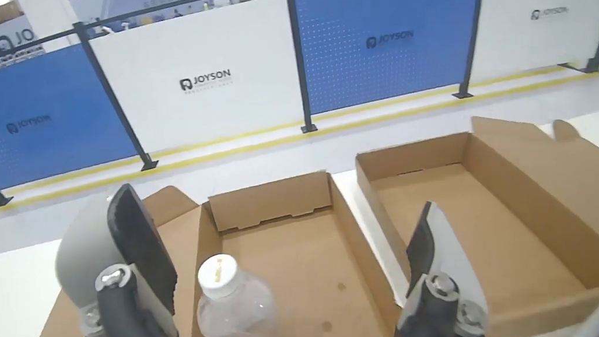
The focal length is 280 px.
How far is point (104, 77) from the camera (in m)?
2.019
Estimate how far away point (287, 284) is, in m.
0.389
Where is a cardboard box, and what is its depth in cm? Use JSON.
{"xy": [549, 219], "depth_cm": 35.0}
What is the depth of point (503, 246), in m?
0.372
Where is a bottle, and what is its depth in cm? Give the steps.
Location: (238, 317)
Edge pixels: (199, 326), (274, 304)
Span in pixels = √((274 - 199)² + (326 - 304)²) = 78 px
Actual span ≈ 6.4 cm
Distance from the camera = focal length · actual span / span in pixels = 280 · 6.4 / 78 = 23.0 cm
